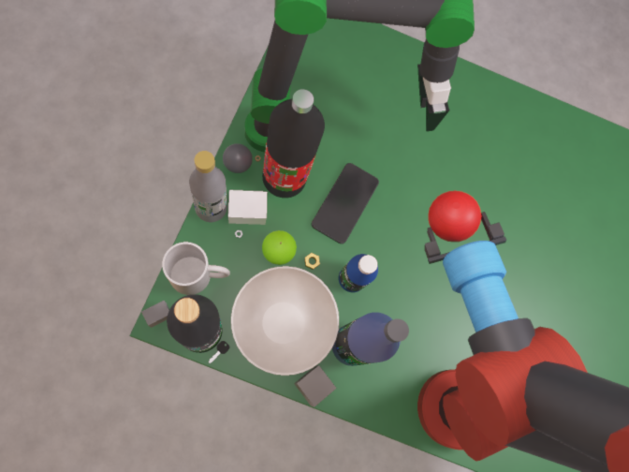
1. Depth of the bottle located at (208,188) from the viewer? Reply in plain English.
I'd say 0.88 m.
2. In this picture, how far from the camera is the block located at (247,207)? Reply in plain English.
Approximately 1.01 m.
3. Which is nearer in depth, the ball located at (237,158) or the point at (99,239)? Reply in plain English.
That would be the ball located at (237,158).
4. Pick the farther one: the point at (224,159) or the point at (514,36). Reply in plain English.
The point at (514,36) is the more distant one.
5. depth of the point at (423,461)
Reply in plain English.
Estimated at 1.63 m.
6. Measure the ball located at (237,158) to the bottle located at (208,188), straight line. Reply in plain English.
Just about 0.15 m.
7. Along the viewing direction, how far away is the point at (4,14)? Reply in plain English.
That's 1.82 m.
8. Please identify which of the point at (270,162) and the point at (67,321) is nearest the camera. Reply in plain English.
The point at (270,162) is closer to the camera.
